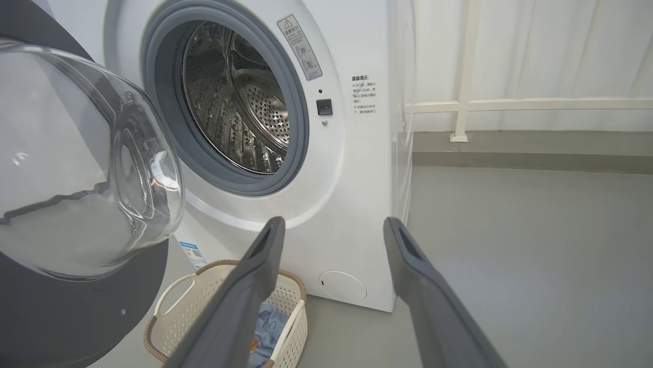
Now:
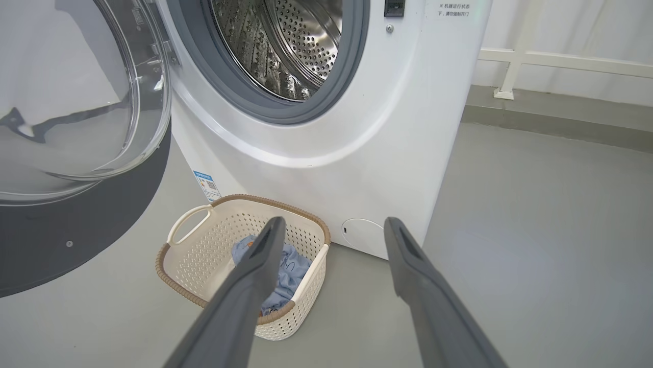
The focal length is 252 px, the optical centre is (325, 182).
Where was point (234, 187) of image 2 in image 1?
[222, 253]
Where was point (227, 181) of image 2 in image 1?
[215, 248]
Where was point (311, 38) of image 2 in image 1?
[279, 115]
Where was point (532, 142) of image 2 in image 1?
[491, 177]
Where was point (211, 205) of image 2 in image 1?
[196, 274]
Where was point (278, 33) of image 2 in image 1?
[251, 114]
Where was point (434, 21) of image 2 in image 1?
[353, 117]
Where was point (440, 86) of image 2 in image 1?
[369, 160]
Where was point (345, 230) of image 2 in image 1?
[322, 282]
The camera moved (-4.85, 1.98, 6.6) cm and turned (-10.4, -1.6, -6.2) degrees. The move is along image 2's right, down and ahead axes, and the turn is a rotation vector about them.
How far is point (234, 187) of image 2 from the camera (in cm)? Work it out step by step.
Match in image 1: (222, 253)
Lens distortion: small
With the camera's turn undone = (222, 253) rotated by (10.4, 1.6, 6.2) degrees = (229, 195)
Shift in y = 195 − 187 = 8 px, too small to triangulate
Estimated depth ≈ 59.0 cm
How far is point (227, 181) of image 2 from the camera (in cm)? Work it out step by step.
Match in image 1: (215, 248)
Lens distortion: small
With the camera's turn undone = (215, 248) rotated by (10.4, 1.6, 6.2) degrees = (222, 189)
Shift in y = 189 − 181 = 8 px, too small to triangulate
Estimated depth ≈ 58.6 cm
